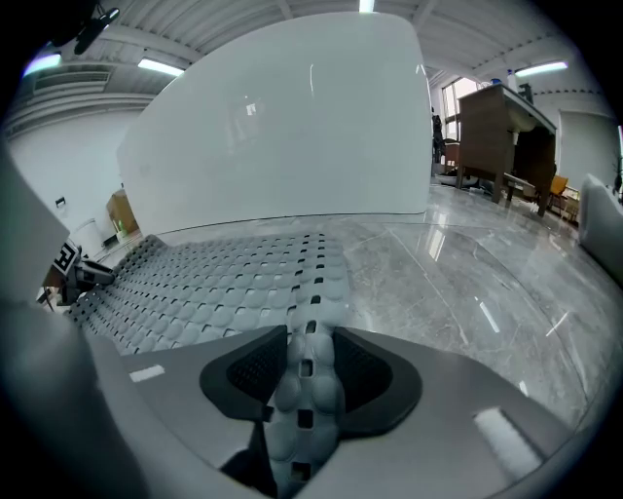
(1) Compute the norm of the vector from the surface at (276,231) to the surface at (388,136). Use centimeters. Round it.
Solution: around 32 centimeters
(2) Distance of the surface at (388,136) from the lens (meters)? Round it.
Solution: around 0.25 meters
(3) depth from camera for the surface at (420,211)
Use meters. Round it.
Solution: around 0.31 meters
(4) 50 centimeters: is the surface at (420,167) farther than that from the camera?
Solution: no
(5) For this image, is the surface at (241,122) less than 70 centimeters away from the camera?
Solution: yes
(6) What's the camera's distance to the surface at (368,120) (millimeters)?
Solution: around 235 millimeters
